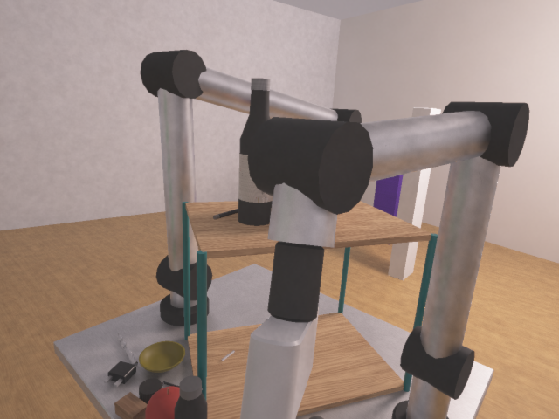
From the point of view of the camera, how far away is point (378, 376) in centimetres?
68.2

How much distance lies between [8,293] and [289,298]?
102.07 inches

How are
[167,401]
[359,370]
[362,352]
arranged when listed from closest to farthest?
1. [167,401]
2. [359,370]
3. [362,352]

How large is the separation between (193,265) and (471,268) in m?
0.57

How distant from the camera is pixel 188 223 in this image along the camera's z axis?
703 millimetres

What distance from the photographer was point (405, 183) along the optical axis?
252.3 centimetres

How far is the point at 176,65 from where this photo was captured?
2.149ft

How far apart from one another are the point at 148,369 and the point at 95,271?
85.35 inches

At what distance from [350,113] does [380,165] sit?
2.014ft

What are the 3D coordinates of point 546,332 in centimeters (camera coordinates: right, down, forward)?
(160.5, 73.8, 209.8)

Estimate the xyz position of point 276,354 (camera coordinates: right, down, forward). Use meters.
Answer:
(-0.002, 0.091, 0.219)

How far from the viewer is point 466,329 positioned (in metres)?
2.08

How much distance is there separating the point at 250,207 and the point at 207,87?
0.31m

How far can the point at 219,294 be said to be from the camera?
38.23 inches

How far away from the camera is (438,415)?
1.695ft

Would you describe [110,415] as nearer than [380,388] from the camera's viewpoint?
Yes

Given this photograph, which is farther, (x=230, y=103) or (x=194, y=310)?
(x=194, y=310)

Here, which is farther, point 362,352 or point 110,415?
point 362,352

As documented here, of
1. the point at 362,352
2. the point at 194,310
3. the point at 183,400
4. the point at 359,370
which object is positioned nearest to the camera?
the point at 183,400

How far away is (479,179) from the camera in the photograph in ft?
1.37

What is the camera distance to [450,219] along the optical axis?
44.9 centimetres

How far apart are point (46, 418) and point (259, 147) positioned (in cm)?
160.9

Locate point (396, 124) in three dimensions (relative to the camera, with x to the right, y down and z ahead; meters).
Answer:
(0.111, -0.080, 0.329)
